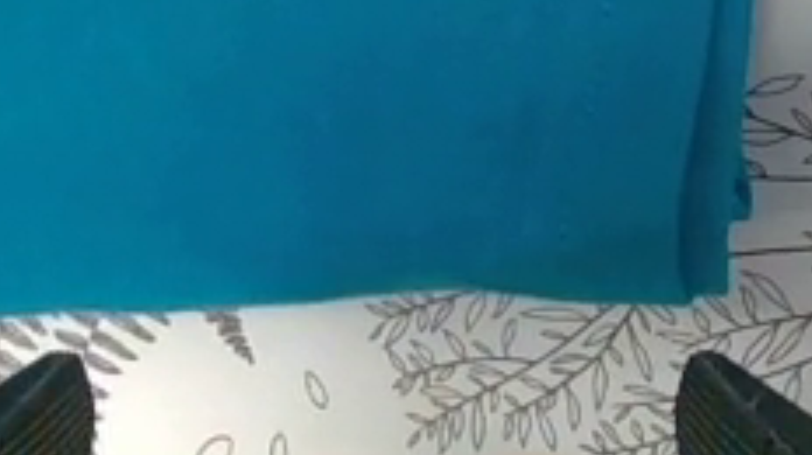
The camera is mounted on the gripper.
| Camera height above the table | 18cm |
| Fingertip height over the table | 6cm |
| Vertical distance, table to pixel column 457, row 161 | 0cm |
